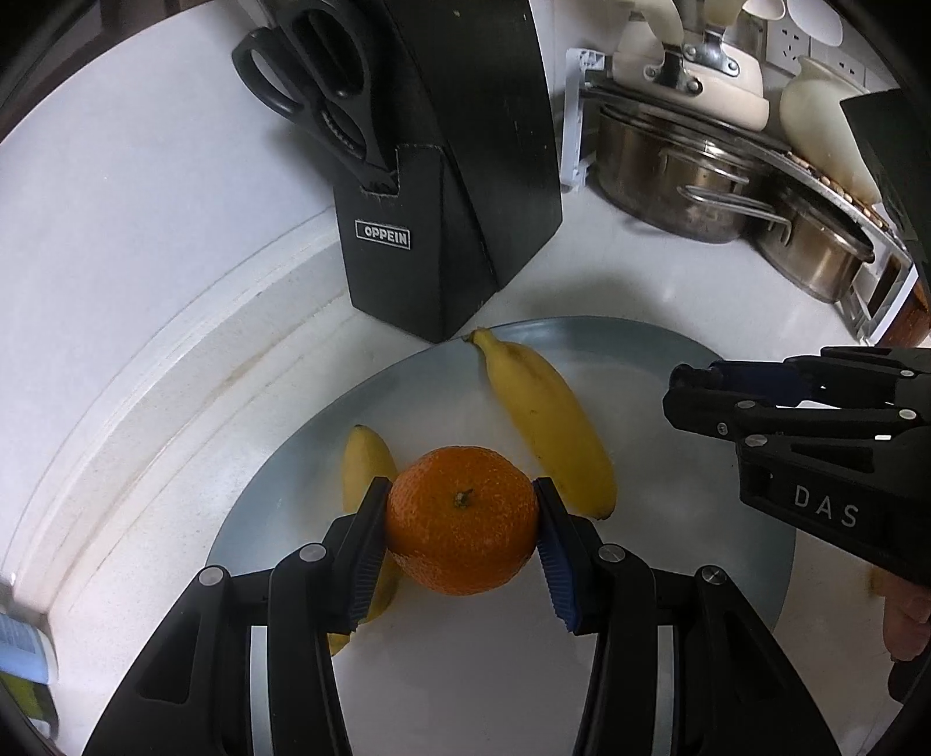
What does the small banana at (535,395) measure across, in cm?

2.9 cm

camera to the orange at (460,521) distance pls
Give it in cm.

8.5 cm

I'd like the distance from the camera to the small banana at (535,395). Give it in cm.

15.1 cm

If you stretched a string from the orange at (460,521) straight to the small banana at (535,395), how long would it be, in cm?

8.0 cm

